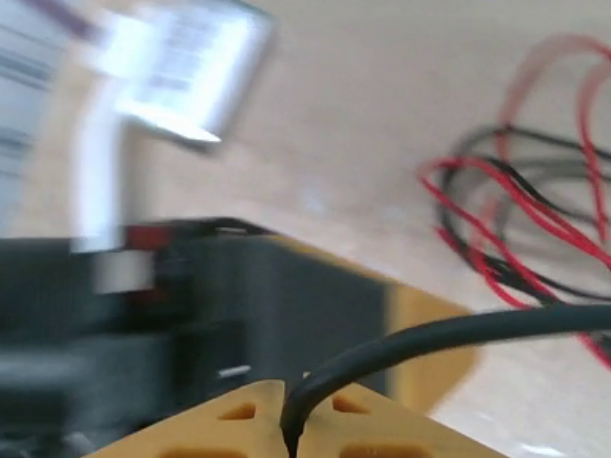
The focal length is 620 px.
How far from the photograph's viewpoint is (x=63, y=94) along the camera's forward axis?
54.7 cm

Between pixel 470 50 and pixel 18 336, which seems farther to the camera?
pixel 470 50

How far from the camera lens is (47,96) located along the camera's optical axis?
56.1cm

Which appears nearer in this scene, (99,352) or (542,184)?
(99,352)

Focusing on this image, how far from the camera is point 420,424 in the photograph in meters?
0.08

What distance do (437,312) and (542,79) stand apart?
18.4cm

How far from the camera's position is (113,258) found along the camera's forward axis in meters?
0.14

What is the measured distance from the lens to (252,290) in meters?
0.15

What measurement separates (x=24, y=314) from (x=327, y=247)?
214 mm

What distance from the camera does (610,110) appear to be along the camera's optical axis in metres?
0.28

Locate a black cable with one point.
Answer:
(501, 333)

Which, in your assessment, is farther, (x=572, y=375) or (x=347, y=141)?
(x=347, y=141)

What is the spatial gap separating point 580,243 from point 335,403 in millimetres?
223

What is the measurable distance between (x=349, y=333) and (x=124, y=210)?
0.07 meters

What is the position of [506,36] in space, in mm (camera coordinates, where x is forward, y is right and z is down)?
(309, 102, -97)

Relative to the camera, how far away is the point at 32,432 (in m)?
0.17

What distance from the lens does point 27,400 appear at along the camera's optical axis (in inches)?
6.25

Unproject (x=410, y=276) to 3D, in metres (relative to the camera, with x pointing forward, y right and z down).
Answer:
(0.323, 0.054, 0.024)
